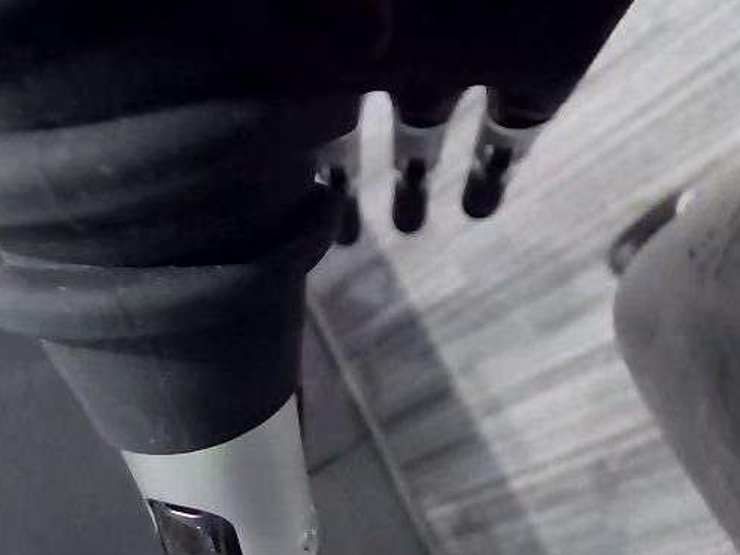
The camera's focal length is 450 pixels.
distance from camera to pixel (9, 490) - 0.238 m
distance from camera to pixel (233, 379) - 0.070 m
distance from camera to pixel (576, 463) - 0.605 m
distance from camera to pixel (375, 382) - 0.756 m
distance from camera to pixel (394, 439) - 0.738 m
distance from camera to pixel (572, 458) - 0.608 m
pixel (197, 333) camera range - 0.063 m
